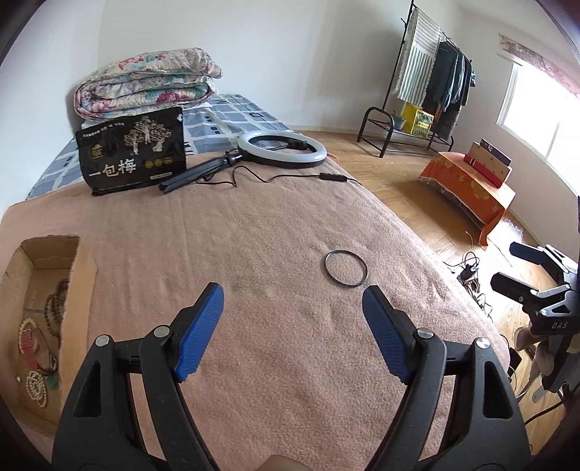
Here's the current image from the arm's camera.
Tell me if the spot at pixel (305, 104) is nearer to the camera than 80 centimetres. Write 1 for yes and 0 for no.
0
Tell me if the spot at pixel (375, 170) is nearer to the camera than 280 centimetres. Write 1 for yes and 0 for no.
1
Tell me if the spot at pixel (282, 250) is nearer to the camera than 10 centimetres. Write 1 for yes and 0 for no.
0
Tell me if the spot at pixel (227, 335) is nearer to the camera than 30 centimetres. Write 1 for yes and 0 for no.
1
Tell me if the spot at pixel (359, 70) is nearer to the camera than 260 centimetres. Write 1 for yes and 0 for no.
1
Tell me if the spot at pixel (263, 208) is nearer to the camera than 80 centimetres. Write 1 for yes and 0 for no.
1
